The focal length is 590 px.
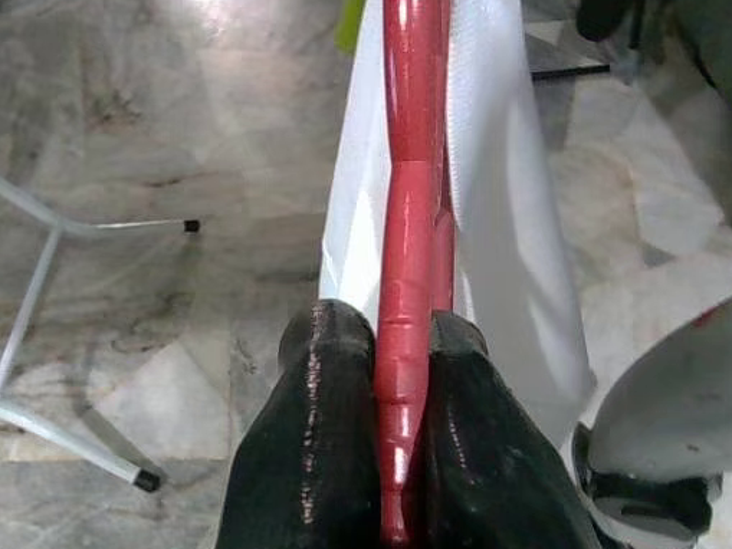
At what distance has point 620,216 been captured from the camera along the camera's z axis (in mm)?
1090

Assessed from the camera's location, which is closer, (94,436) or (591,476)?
(591,476)

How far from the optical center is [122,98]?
1410mm

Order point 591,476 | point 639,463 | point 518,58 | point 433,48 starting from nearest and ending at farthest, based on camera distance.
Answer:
point 433,48
point 518,58
point 639,463
point 591,476

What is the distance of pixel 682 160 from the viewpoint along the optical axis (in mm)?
1171

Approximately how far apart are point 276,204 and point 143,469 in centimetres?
55.2

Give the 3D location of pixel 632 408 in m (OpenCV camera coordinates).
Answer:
(0.165, 0.084, 0.363)

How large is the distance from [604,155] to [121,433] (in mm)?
1037

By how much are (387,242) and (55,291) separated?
44.34 inches

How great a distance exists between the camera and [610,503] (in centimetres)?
41.6

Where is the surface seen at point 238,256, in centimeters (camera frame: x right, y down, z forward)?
(-23.9, -3.2, 106.5)

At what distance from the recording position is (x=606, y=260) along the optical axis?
1029mm

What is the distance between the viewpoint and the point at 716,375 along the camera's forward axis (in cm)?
29.4

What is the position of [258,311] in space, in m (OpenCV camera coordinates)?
(-0.187, 0.064, 0.987)

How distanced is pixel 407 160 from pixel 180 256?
1054mm

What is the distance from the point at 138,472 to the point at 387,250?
2.761 ft

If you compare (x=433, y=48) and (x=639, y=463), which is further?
(x=639, y=463)

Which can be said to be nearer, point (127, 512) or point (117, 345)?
point (127, 512)

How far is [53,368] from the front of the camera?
941mm

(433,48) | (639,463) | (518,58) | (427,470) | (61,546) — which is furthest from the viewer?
(61,546)

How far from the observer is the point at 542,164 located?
0.531ft

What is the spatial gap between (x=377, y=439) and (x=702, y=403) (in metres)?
0.302

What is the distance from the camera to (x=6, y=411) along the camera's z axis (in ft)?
2.477
